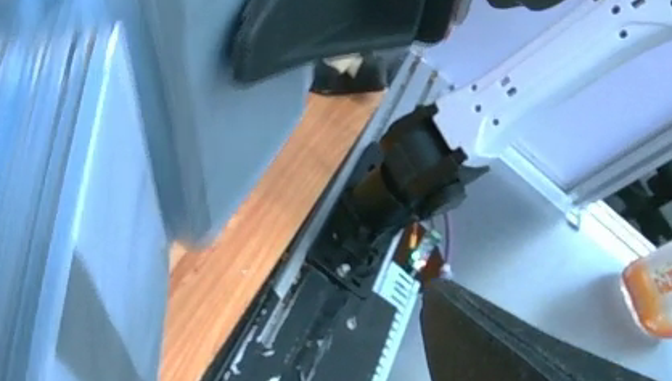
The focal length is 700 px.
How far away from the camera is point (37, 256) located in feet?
0.249

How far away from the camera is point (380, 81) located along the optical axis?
2.740 feet

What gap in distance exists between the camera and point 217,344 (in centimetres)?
54.8

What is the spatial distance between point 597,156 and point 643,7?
45.7 centimetres

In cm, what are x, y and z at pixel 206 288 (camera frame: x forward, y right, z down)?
(56.7, -10.8, 8.1)

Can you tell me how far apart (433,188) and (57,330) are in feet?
1.863

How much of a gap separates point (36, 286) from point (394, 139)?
1.886 feet

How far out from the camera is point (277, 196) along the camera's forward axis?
2.196 ft

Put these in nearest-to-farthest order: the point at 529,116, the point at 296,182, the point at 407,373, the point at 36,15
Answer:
the point at 36,15, the point at 529,116, the point at 407,373, the point at 296,182

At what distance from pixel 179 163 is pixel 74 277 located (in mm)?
56

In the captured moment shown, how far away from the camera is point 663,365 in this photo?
0.908 meters

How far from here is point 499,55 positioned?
923 mm

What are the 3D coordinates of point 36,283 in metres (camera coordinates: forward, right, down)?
(0.075, -0.034, 0.011)

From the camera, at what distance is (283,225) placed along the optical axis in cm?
65.3

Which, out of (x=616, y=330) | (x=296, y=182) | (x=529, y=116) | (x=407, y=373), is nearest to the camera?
(x=529, y=116)

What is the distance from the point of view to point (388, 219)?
27.05 inches

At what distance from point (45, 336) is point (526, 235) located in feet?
2.815

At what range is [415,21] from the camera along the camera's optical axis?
7.75 inches

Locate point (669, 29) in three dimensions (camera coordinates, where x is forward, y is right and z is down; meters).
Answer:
(0.522, 0.227, -0.111)

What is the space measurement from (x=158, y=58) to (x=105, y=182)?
28mm

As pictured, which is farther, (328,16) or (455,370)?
(328,16)

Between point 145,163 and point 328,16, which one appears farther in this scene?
point 328,16

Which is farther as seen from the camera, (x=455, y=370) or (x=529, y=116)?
(x=529, y=116)
